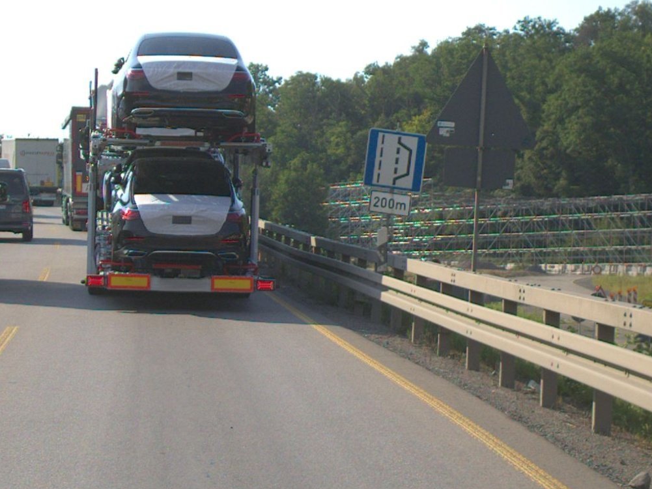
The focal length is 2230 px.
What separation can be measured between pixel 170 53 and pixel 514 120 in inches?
279

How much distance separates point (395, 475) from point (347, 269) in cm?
2021

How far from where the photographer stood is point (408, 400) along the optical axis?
17586mm

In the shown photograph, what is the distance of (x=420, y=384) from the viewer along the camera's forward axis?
19.0 meters

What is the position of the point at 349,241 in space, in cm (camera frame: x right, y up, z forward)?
(37, 4, 3536)

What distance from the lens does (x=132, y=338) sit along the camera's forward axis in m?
24.0

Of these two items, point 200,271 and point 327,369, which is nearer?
point 327,369

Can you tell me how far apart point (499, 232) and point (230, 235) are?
20.9ft

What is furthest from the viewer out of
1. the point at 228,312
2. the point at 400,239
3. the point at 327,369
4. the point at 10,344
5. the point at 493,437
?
the point at 228,312

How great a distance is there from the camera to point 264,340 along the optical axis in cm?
2451

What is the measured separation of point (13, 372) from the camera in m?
19.2

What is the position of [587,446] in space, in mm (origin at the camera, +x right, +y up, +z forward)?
(1701, -1303, 14640)

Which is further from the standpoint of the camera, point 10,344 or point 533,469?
point 10,344

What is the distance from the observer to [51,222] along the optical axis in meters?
59.6

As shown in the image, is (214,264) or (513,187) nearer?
(513,187)

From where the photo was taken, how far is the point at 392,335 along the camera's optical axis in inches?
1023

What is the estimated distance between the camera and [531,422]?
15.9 metres

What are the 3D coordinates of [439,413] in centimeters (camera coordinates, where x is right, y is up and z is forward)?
(83, -123, 1647)

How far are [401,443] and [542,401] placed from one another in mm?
3875

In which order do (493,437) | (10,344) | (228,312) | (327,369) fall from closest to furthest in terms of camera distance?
1. (493,437)
2. (327,369)
3. (10,344)
4. (228,312)

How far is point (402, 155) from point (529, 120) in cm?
801

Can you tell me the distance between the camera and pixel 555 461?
44.1ft

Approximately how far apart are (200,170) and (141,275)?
6.93 feet
